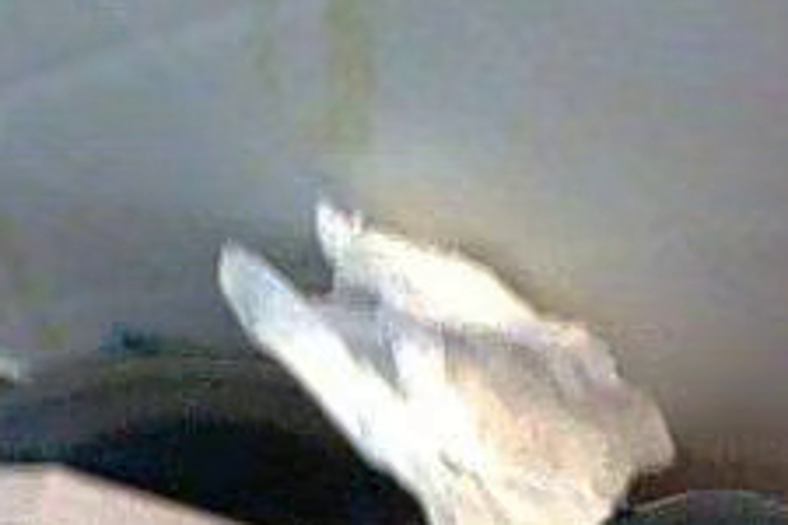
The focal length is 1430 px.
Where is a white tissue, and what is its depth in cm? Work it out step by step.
Location: (492, 404)
Edges: (369, 461), (540, 316)
Size in pixels = sqrt((540 - 369)^2 + (461 - 316)^2) = 224 px
Actual size ≈ 6.8 cm
Depth = focal length * actual size / size in pixels = 1430 * 6.8 / 224 = 43.4 cm
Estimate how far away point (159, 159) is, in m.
0.459
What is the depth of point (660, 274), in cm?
39.0
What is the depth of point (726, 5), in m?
0.283
